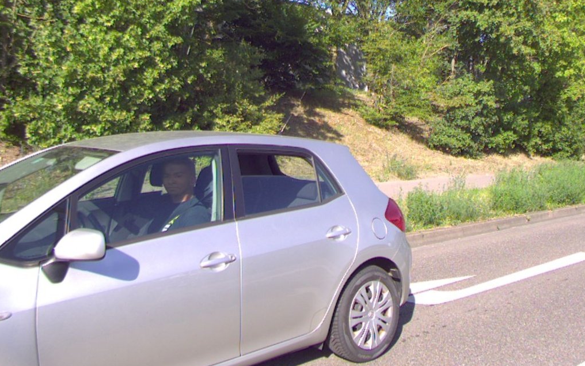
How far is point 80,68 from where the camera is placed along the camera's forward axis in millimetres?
9224

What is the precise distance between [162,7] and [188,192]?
716cm

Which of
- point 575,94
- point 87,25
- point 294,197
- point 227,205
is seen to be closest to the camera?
point 294,197

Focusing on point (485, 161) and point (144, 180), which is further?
point (485, 161)

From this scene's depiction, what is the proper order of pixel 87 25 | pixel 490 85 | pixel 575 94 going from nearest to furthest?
pixel 87 25 → pixel 490 85 → pixel 575 94

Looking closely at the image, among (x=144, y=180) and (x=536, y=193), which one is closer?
(x=144, y=180)

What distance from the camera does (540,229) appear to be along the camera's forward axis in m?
9.37

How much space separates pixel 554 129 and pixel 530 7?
5782 mm

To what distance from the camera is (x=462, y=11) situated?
52.3 ft

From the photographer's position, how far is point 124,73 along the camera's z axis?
9783 millimetres

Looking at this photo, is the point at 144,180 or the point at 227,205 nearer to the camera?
the point at 144,180

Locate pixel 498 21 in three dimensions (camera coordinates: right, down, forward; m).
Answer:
(5.89, -4.43, 16.05)

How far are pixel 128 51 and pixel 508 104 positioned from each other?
16.0 m

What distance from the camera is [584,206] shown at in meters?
11.5

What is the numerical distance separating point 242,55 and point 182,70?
12.5 ft

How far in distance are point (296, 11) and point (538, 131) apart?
9924mm

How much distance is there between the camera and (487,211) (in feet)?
31.0

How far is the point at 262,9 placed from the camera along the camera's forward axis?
55.7 feet

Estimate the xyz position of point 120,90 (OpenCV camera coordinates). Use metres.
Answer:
(-2.99, -1.55, 9.80)

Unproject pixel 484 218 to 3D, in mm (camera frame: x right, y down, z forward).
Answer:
(3086, 537, 9314)

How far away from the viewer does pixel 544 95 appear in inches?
835

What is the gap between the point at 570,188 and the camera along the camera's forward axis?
36.8ft

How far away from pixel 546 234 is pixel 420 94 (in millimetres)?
9455
